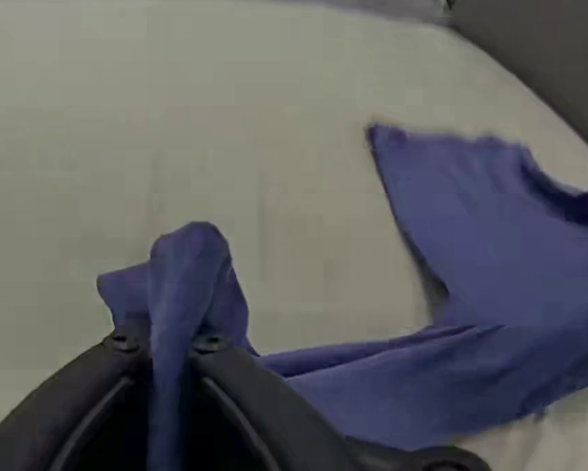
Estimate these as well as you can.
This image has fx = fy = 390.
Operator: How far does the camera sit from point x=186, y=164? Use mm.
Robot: About 476 mm.
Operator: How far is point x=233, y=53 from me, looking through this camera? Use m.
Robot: About 0.739 m.
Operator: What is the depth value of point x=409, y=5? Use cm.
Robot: About 400.6 cm.
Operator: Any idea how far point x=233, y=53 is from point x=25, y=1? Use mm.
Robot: About 681 mm.
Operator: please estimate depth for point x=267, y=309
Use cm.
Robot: About 37.6 cm.
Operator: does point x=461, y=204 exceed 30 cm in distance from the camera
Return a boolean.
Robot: True
